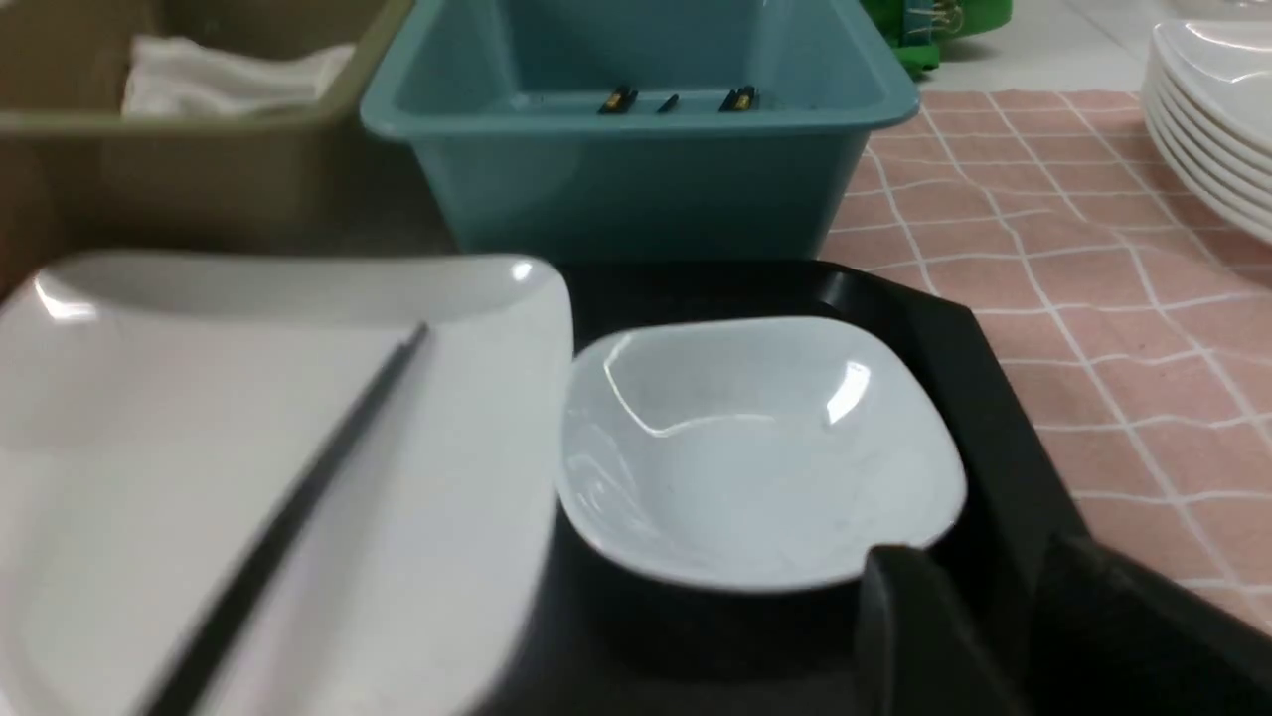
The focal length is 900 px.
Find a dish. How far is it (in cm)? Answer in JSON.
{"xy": [761, 453], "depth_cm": 35.4}
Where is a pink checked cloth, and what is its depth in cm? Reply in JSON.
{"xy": [1022, 210], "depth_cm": 51.2}
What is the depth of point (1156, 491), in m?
0.34
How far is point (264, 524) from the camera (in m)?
0.33
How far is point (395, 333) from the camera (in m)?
0.41
